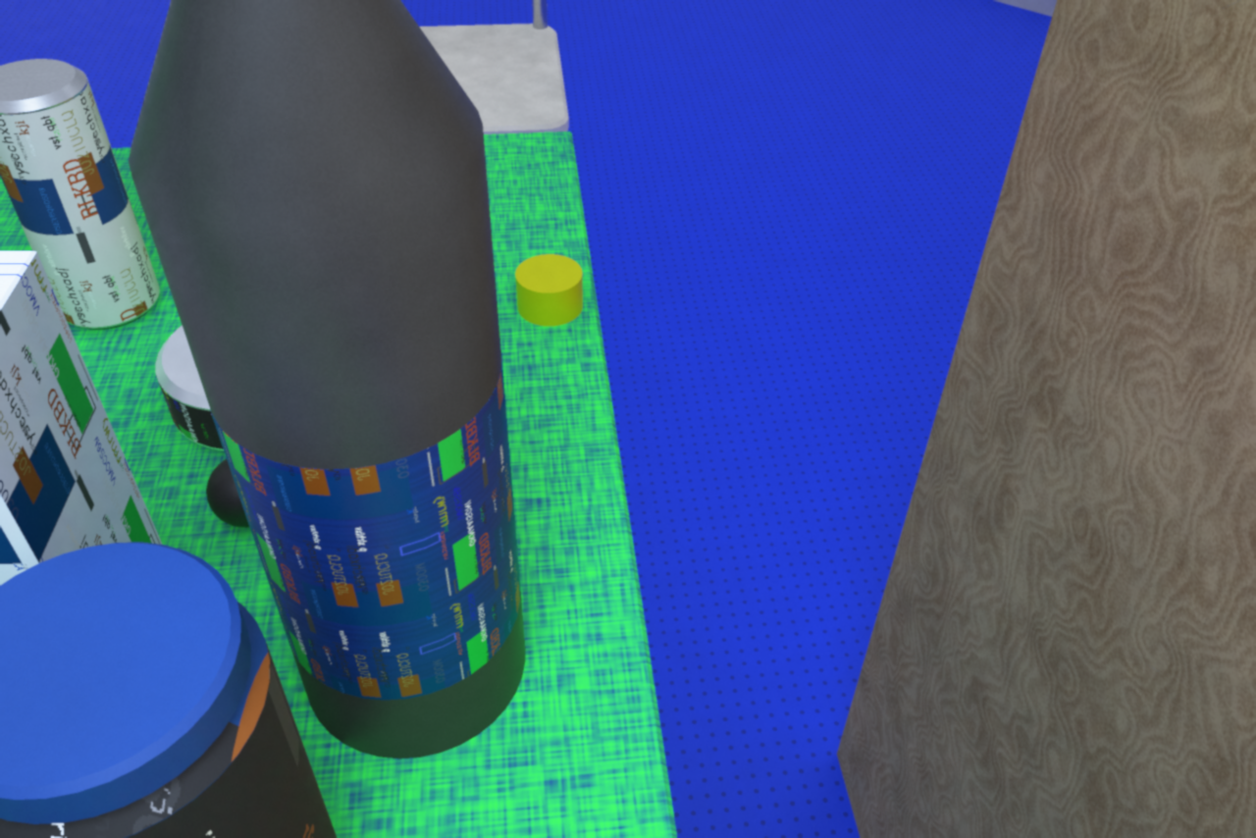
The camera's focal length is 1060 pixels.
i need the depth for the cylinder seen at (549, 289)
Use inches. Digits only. 22.8
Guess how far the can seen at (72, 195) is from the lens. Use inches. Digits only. 20.7
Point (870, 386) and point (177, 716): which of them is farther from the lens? point (870, 386)
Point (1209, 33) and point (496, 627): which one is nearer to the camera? point (496, 627)
